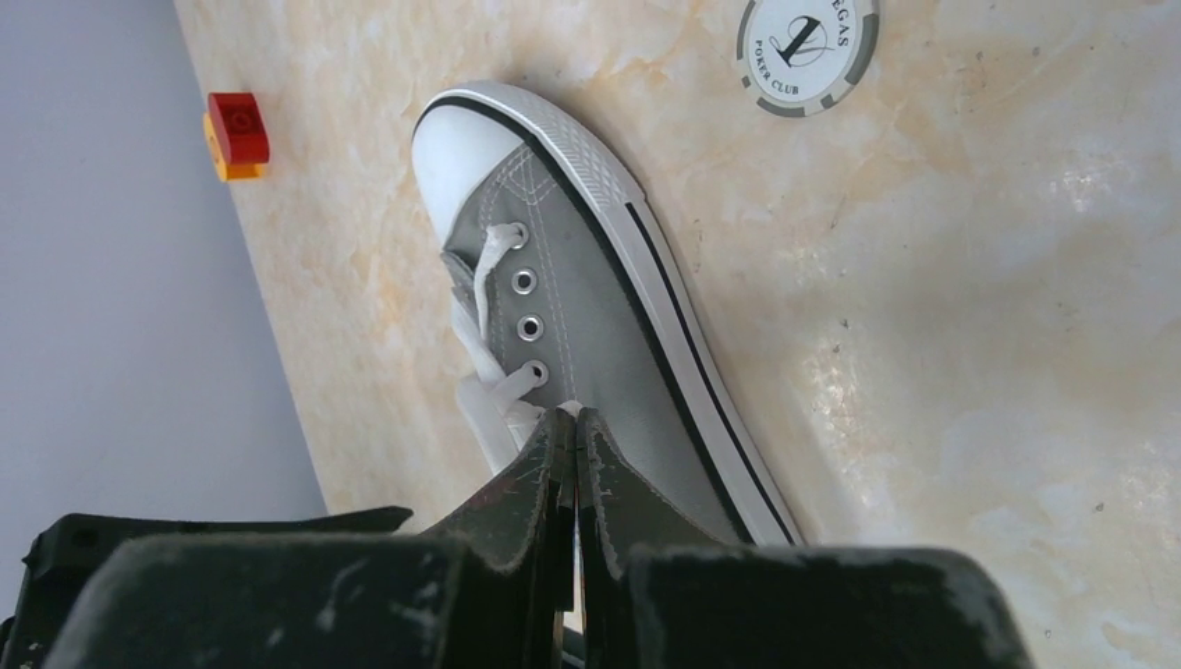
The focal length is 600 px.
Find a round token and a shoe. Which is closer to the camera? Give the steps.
Round token: at (805, 38), depth ~ 16.0 cm
Shoe: at (575, 326), depth ~ 20.7 cm
Compare the depths: 16.0 < 20.7
Answer: round token
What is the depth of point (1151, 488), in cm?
13.1
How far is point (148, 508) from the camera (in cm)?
64.6
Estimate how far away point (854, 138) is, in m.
0.16
